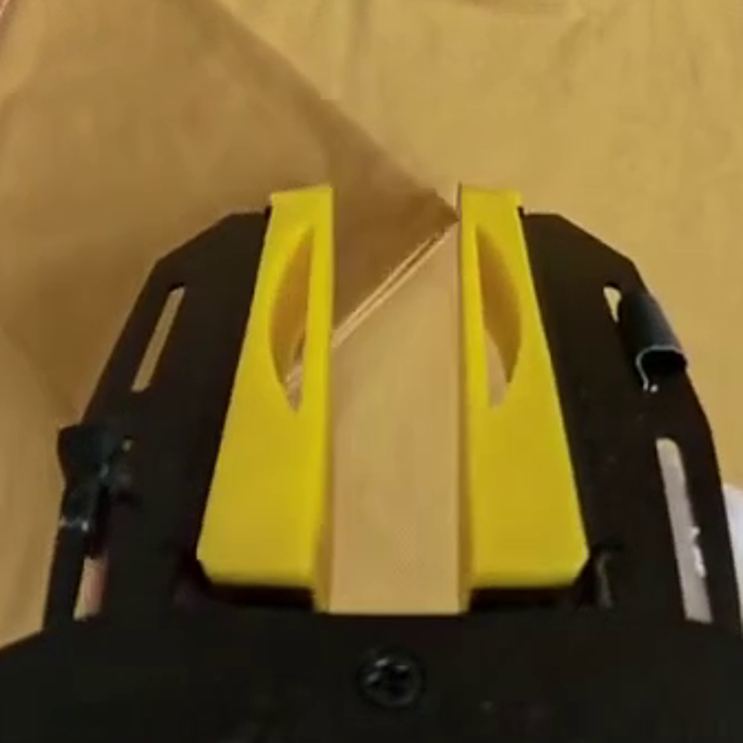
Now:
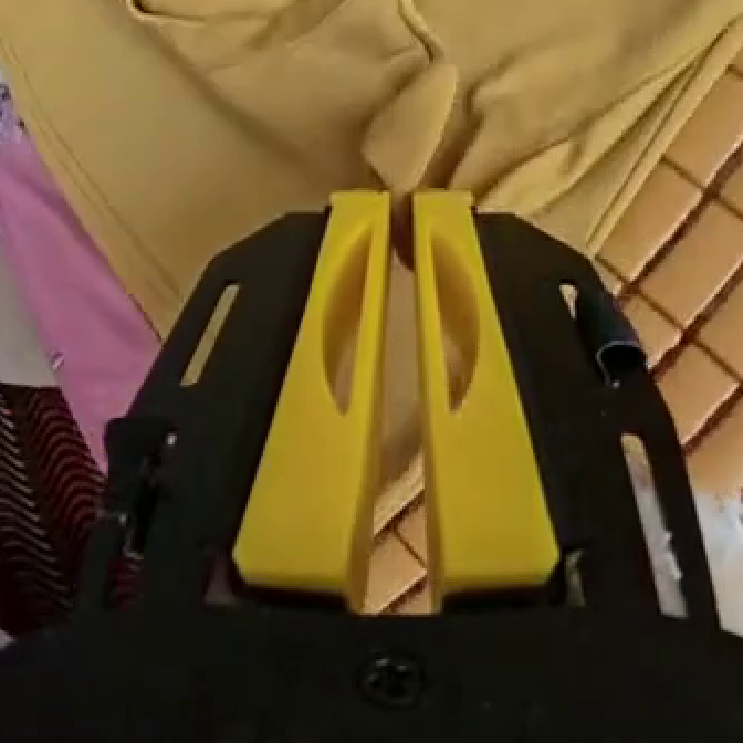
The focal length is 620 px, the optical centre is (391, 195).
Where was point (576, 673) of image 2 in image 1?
on the gripper
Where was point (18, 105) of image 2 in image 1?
out of view
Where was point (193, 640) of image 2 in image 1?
on the gripper
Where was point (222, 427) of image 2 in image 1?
on the gripper
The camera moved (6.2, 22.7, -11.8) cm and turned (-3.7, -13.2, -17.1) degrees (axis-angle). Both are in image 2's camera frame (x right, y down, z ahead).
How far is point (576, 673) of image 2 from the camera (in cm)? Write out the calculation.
Same point in image 1: it moves with the camera, so can't triangulate
Estimated depth: about 4.3 cm
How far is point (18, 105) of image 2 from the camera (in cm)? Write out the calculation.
Same point in image 1: out of view, so can't triangulate
Estimated depth: about 33.9 cm
